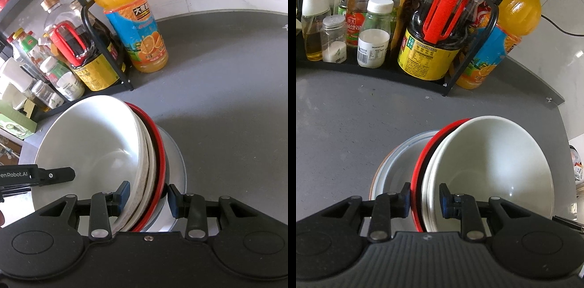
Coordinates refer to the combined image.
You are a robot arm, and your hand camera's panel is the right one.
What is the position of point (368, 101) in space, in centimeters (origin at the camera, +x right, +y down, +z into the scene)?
(-12.3, -7.5, 26.1)

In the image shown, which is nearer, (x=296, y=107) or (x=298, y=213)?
(x=298, y=213)

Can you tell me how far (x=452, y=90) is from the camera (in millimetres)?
351

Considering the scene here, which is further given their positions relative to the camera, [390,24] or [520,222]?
[390,24]

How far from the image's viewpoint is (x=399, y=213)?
0.095m

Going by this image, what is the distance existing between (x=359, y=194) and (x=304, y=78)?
0.815 ft

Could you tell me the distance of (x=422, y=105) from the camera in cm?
30.3

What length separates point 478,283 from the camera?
36mm

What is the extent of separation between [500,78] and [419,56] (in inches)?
12.45

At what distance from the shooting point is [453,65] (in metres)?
0.296

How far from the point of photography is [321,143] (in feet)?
0.673

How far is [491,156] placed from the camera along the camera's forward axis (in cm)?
20.1

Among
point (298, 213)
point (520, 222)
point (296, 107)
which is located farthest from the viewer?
point (296, 107)

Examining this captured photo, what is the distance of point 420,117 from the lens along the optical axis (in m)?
0.293

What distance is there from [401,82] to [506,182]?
253mm

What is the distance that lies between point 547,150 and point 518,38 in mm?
357

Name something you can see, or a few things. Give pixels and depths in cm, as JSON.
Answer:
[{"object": "orange juice bottle", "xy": [495, 44], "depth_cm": 24.5}, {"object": "red-rimmed dark bowl", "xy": [426, 155], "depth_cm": 13.5}, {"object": "grey counter", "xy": [318, 132], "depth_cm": 20.8}, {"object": "black rack", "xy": [384, 68], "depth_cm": 28.8}, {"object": "dark sauce bottle", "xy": [428, 44], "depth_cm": 22.2}]

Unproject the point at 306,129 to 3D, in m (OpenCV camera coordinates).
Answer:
(-0.211, -0.026, 0.200)
